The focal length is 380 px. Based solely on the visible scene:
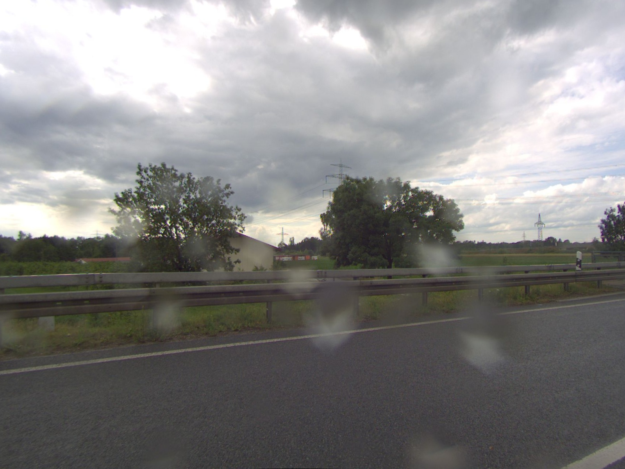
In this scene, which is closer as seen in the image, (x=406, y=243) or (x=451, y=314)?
(x=451, y=314)

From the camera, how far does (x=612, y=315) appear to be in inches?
317

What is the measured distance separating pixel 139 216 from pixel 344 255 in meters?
18.0

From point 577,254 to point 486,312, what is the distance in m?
6.01

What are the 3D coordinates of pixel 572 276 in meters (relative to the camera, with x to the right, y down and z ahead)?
(7.81, 1.21, 11.86)

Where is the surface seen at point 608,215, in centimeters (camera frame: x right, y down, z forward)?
(4145, -259, 5551)

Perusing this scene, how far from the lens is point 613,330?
6.73 metres

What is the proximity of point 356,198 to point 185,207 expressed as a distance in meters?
15.1

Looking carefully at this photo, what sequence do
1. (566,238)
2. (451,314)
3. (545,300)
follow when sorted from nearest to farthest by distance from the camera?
(451,314), (545,300), (566,238)

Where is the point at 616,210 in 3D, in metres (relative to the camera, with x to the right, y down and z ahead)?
(41.91, -3.21, 54.65)

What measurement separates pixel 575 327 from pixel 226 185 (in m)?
22.9

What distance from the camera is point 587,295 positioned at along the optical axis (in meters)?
10.9

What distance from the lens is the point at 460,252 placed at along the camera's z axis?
114ft

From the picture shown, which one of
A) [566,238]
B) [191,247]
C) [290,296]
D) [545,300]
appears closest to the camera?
[290,296]

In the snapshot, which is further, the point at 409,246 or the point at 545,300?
the point at 409,246

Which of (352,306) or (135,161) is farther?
(135,161)

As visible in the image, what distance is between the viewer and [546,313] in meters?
8.09

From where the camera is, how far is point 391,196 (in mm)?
35078

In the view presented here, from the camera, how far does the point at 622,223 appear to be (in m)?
53.6

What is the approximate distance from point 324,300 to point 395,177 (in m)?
29.0

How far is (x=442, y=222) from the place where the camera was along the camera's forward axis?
31.8 metres

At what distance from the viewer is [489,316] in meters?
7.57

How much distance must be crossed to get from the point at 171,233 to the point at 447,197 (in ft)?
81.6
